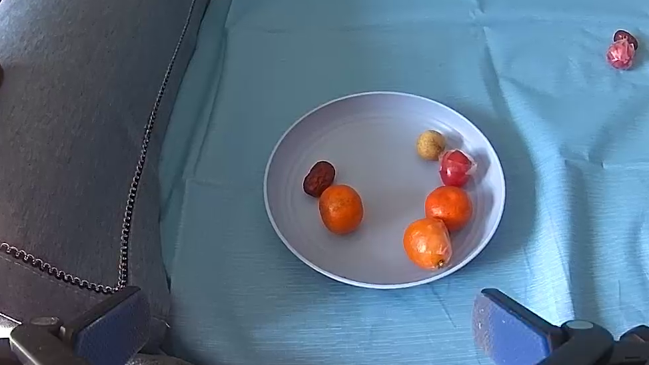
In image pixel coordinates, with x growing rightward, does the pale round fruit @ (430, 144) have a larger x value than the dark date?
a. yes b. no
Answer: a
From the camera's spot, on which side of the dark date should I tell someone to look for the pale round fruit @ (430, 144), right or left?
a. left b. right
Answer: b
